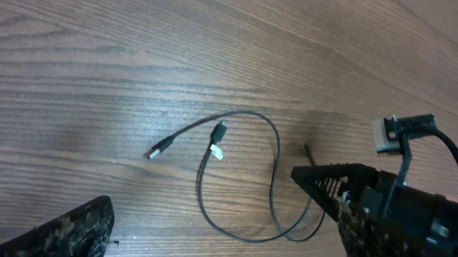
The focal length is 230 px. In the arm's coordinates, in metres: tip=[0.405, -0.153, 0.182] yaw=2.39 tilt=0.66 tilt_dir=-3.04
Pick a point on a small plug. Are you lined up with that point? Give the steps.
Small plug: at (166, 142)
Where the gripper would land, going straight down: (153, 160)
Gap right in the picture ≈ 0.014 m
Gap up in the picture ≈ 0.021 m
Picture right, in the arm's axes = (cos(yaw), sin(yaw)) = (cos(2.39), sin(2.39)) = (-0.731, 0.683)
Picture up, in the arm's axes = (-sin(yaw), cos(yaw)) = (-0.683, -0.731)
Move = gap right · picture right + gap up · picture up = 0.014 · (-0.731, 0.683) + 0.021 · (-0.683, -0.731) = (-0.025, -0.006) m
Goal = tip + move = (0.405, -0.153) + (-0.025, -0.006) = (0.380, -0.159) m
Length of the move = √((-0.025)² + (-0.006)²) = 0.026 m
Lined up (within 0.02 m)? 0.026 ≥ 0.02, so no
